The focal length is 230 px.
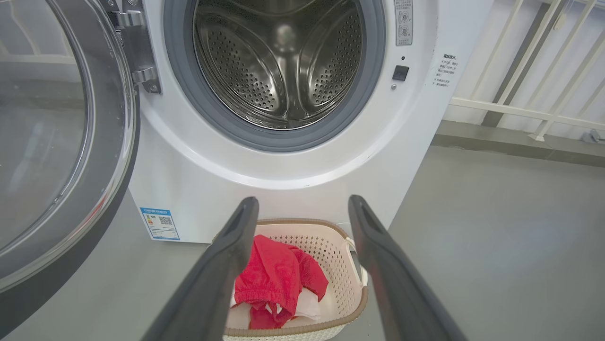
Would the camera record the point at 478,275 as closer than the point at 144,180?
No

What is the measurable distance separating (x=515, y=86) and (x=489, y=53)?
0.882 feet

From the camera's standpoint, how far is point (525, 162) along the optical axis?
116.1 cm

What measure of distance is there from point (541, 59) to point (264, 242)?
167.1 centimetres

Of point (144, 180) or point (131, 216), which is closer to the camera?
point (144, 180)

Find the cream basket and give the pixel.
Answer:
(342, 270)

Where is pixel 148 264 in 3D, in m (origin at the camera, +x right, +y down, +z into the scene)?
(-0.364, 0.235, 0.532)

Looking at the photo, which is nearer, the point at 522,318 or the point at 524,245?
the point at 522,318

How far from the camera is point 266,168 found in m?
0.47

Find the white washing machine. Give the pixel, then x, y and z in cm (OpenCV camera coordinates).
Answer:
(283, 189), at (-3.7, 5.2, 47.6)

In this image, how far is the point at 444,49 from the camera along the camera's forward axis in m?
0.34

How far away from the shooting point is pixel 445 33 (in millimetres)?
323

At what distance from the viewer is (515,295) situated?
1.823 ft

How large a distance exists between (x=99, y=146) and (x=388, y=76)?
0.41 meters

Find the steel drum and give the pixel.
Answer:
(283, 62)

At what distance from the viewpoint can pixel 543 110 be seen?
4.143ft

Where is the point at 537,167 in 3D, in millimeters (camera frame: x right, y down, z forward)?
(1209, 16, 1124)

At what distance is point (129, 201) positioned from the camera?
26.33 inches

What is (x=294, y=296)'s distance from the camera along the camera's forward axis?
0.40m

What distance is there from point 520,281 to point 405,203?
36.4cm
